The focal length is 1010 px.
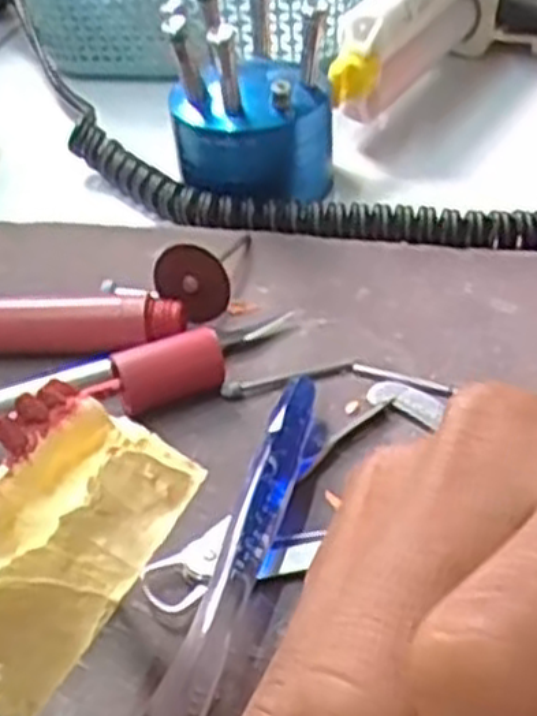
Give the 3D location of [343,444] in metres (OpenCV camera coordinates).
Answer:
(0.020, 0.023, 0.272)

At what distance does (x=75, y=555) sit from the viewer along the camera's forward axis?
0.521 feet

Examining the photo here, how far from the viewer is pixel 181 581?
23.9 centimetres

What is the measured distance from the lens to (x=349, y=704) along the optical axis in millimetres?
104

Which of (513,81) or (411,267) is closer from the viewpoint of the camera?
(411,267)

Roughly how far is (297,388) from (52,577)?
0.125 metres

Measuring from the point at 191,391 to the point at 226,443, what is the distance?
0.068 feet

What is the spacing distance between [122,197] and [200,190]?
0.040 metres

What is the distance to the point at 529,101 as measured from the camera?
1.502 ft

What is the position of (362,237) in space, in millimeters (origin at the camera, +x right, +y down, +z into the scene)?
(32, -41, 349)

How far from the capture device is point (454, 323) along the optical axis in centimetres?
31.5

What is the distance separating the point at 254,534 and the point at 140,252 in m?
0.151

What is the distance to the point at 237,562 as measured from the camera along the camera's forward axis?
228 mm

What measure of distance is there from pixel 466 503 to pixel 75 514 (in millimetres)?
65

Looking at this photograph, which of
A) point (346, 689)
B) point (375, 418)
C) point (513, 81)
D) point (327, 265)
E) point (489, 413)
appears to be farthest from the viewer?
point (513, 81)

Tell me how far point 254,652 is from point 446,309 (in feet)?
0.460

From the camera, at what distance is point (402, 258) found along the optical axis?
1.115ft

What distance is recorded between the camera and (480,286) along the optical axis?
1.074 feet

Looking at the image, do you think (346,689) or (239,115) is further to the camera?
(239,115)

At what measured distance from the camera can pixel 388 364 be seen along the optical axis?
0.299 meters

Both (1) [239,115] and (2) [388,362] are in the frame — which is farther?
(1) [239,115]

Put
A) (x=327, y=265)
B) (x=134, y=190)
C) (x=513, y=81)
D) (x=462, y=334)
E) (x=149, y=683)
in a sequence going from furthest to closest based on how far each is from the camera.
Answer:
(x=513, y=81), (x=134, y=190), (x=327, y=265), (x=462, y=334), (x=149, y=683)

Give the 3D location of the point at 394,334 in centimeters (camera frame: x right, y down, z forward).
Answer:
(3.8, -0.7, 31.2)
